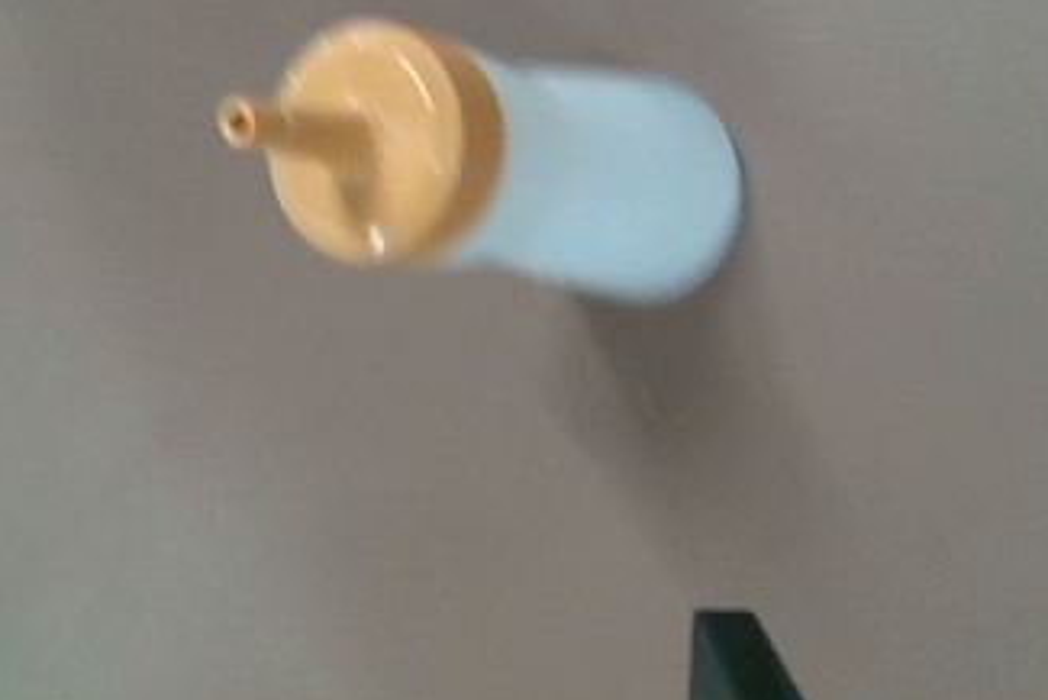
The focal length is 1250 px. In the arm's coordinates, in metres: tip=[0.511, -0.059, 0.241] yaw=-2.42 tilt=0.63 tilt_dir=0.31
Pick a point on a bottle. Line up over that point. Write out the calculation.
Bottle: pixel (420, 150)
Spot straight below the gripper: (836, 460)
Gap right in the picture: about -0.040 m
Gap up in the picture: about 0.078 m
Picture right, in the arm's axes = (cos(yaw), sin(yaw)) = (cos(-2.42), sin(-2.42)) = (-0.751, -0.661)
Picture up, in the arm's axes = (-sin(yaw), cos(yaw)) = (0.661, -0.751)
Move = gap right * picture right + gap up * picture up = -0.040 * (-0.751, -0.661) + 0.078 * (0.661, -0.751) = (0.082, -0.032) m
Target = tip + move = (0.511, -0.059) + (0.082, -0.032) = (0.593, -0.091) m
Length of the move = sqrt(0.082^2 + (-0.032)^2) = 0.088 m
Lined up to begin with (within 0.02 m)? 0.088 >= 0.02, so no
